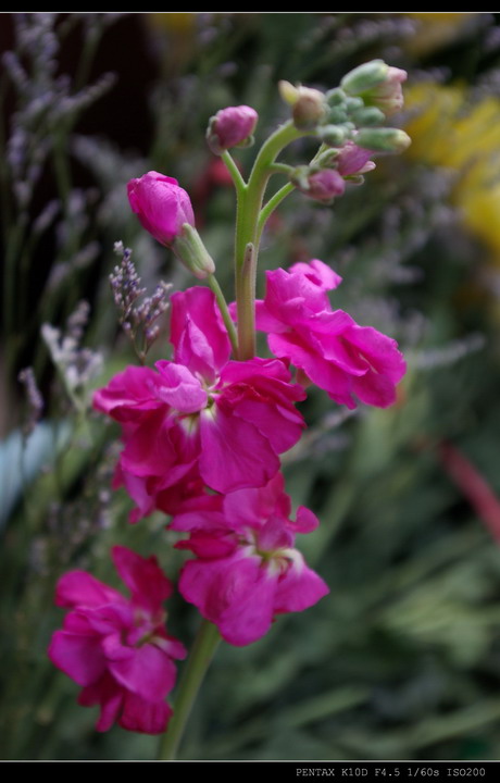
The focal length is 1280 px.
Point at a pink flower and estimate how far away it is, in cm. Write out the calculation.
Location: (202, 409)
Edge pixels: (120, 459), (283, 363)
Apparent size = √((283 - 120)² + (459 - 363)²) = 189 px
Real size ≈ 3.8 cm
Distance from the camera = focal length · real size / apparent size = 1280 · 3.8 / 189 = 25.7 cm
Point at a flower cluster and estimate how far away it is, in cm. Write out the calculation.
Location: (229, 414)
Edge pixels: (132, 724), (354, 72)
Apparent size = √((354 - 132)² + (724 - 72)²) = 689 px
Real size ≈ 14.2 cm
Distance from the camera = focal length · real size / apparent size = 1280 · 14.2 / 689 = 26.4 cm
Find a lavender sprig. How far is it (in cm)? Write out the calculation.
Location: (135, 309)
Edge pixels: (120, 241), (144, 362)
Apparent size = √((144 - 120)² + (362 - 241)²) = 123 px
Real size ≈ 2.6 cm
Distance from the camera = focal length · real size / apparent size = 1280 · 2.6 / 123 = 27.1 cm
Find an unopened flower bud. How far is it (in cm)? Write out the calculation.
Location: (170, 220)
Edge pixels: (140, 177), (209, 274)
Apparent size = √((209 - 140)² + (274 - 177)²) = 119 px
Real size ≈ 2.4 cm
Distance from the camera = focal length · real size / apparent size = 1280 · 2.4 / 119 = 25.8 cm
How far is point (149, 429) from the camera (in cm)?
26.3
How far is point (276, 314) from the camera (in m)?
0.265
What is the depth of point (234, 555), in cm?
27.3
